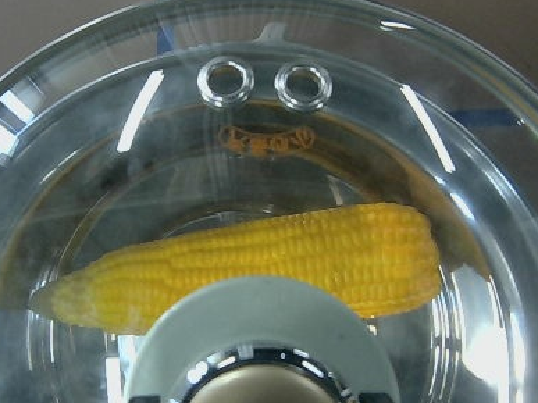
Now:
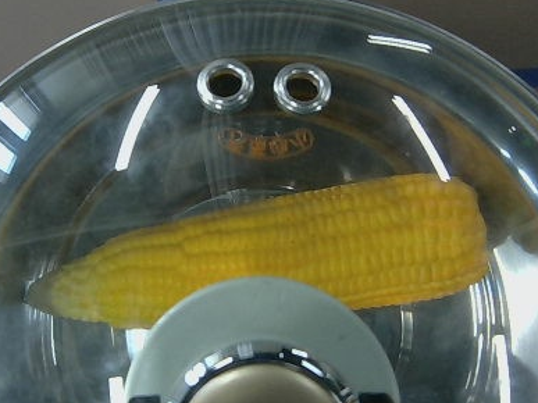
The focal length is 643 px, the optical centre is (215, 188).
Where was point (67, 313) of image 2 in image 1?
[65, 319]
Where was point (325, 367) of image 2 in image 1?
moved
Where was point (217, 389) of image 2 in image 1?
moved
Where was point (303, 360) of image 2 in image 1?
moved
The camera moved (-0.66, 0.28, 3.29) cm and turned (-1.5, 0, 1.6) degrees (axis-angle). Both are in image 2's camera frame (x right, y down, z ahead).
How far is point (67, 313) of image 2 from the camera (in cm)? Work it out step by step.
In image 1: (65, 319)
Lens distortion: small
Corrected for the turn = (65, 319) rotated by (1.5, 0, -1.6) degrees = (69, 306)
Shift in y = 306 - 313 = -7 px, too small to triangulate
Depth: about 24.7 cm
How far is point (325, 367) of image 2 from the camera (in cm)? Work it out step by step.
In image 1: it moved, so can't triangulate
Depth: about 14.5 cm
